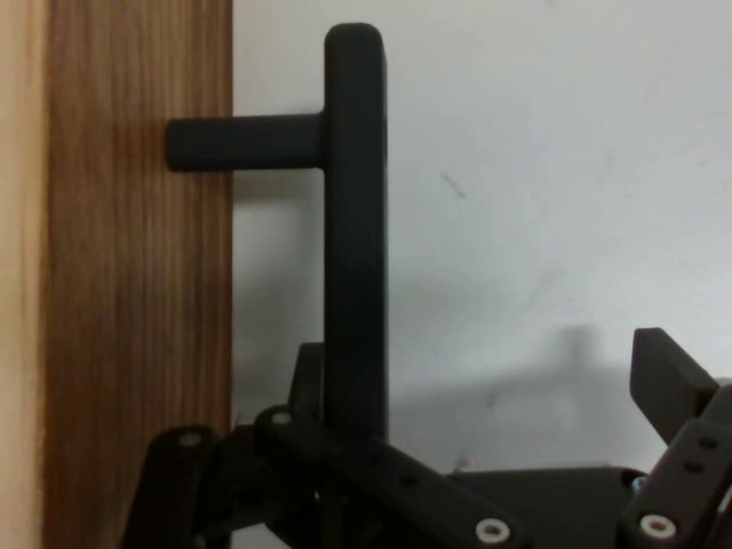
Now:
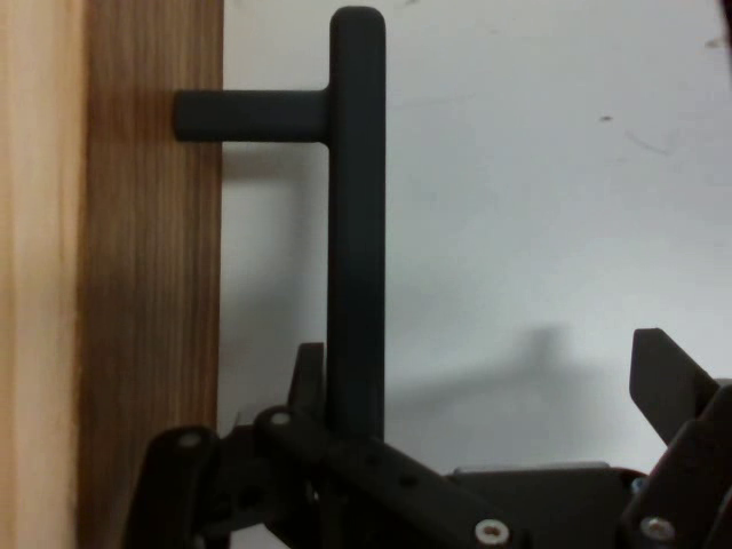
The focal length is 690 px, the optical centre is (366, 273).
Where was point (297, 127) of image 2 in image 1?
moved
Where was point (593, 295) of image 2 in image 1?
out of view
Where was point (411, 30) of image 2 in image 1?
out of view
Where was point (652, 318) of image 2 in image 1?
out of view
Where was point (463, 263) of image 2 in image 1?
out of view
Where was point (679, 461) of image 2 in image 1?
on the gripper
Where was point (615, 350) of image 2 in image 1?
out of view
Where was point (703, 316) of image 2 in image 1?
out of view
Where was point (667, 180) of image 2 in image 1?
out of view
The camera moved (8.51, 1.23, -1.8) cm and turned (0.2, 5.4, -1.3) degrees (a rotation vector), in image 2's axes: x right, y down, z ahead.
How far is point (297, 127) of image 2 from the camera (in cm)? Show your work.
In image 1: it moved, so can't triangulate
Depth: about 17.6 cm
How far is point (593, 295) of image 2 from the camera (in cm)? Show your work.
In image 1: out of view, so can't triangulate
Depth: about 23.8 cm
